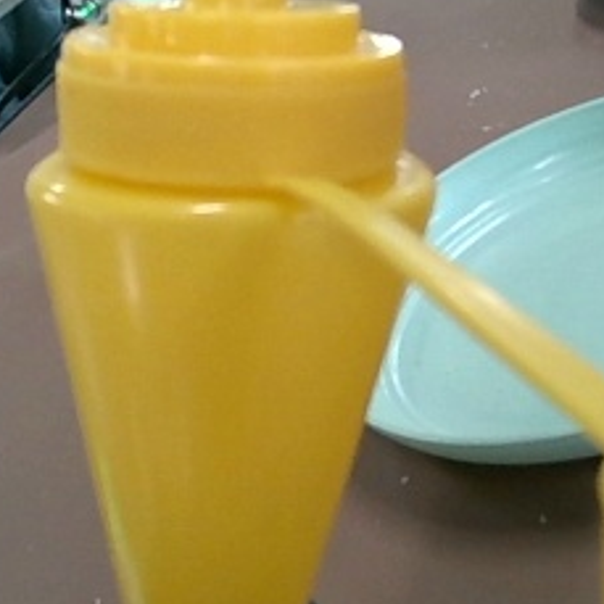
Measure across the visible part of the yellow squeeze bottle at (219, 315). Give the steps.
True span ≈ 3.4 cm
Edge pixels: (46, 271), (381, 357)
Span in the image = sqrt((381 - 46)^2 + (357 - 271)^2) = 346 px
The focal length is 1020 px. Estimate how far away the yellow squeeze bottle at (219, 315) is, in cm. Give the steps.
Depth = focal length * true span / span in the image = 1020 * 3.4 / 346 = 10.0 cm
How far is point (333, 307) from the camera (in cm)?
9.6
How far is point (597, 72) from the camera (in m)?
0.509
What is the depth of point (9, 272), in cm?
68.9
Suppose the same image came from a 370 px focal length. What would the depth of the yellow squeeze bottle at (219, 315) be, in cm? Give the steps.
Depth = focal length * true span / span in the image = 370 * 3.4 / 346 = 3.6 cm
